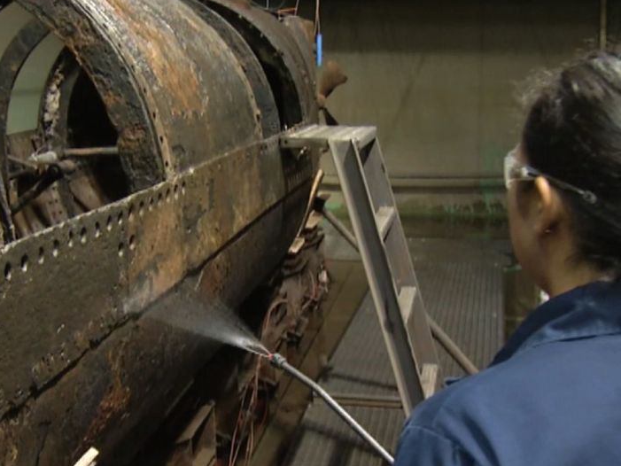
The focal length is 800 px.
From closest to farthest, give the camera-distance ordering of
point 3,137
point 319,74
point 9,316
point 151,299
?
point 9,316, point 151,299, point 3,137, point 319,74

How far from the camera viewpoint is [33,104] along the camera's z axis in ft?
21.3

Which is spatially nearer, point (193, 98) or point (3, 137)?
point (193, 98)

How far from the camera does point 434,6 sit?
22.7 feet

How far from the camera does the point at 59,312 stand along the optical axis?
1.32 m

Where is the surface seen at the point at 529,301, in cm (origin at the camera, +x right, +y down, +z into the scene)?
(142, 45, 523)

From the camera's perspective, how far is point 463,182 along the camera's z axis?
7.22m

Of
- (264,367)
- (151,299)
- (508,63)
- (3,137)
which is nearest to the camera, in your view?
(151,299)

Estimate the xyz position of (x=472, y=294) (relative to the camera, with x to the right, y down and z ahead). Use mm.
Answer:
(1007, 383, 5001)

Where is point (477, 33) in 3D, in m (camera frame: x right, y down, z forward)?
(1.44, -1.72, 6.92)

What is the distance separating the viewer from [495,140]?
714cm

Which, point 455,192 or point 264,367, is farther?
point 455,192

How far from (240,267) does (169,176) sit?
2.48 ft

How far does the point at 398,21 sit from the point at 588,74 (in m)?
6.36

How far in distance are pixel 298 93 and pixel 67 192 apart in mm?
1101

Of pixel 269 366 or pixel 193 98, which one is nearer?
pixel 193 98

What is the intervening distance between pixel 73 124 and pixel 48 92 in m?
0.21

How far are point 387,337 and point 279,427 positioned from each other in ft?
3.67

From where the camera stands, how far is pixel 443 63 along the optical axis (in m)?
7.03

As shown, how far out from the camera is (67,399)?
1.41 metres

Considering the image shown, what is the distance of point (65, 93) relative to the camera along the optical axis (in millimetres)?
2749

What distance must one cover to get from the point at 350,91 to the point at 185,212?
217 inches

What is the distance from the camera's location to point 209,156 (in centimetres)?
217
